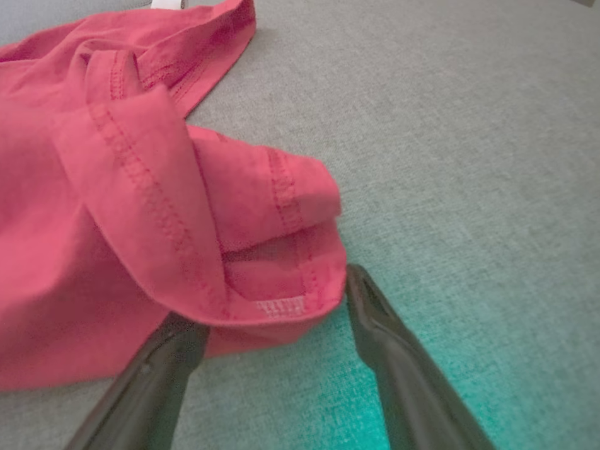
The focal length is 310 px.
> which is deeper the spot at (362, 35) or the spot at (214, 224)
the spot at (362, 35)
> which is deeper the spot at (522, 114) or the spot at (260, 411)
the spot at (522, 114)
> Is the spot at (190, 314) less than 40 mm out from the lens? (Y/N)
N
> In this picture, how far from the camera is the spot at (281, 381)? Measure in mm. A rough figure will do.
90 mm
